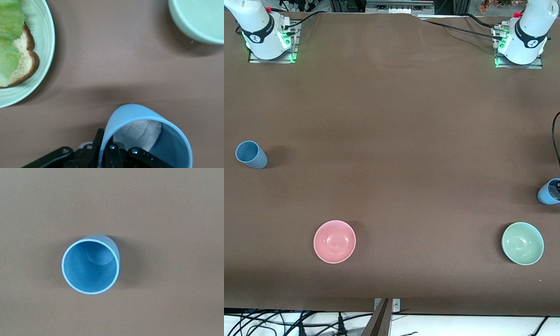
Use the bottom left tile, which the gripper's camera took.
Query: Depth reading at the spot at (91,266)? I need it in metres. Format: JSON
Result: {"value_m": 0.528}
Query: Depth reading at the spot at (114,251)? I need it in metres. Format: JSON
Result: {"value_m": 0.447}
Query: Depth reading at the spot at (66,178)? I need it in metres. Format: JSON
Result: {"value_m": 0.525}
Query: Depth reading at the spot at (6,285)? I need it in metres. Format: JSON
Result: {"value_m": 0.577}
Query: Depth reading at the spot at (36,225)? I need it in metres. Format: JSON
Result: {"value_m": 0.548}
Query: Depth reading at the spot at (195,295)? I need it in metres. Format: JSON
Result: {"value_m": 0.544}
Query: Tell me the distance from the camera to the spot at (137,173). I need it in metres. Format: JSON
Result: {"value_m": 0.511}
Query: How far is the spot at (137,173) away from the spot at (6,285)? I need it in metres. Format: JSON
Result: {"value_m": 0.298}
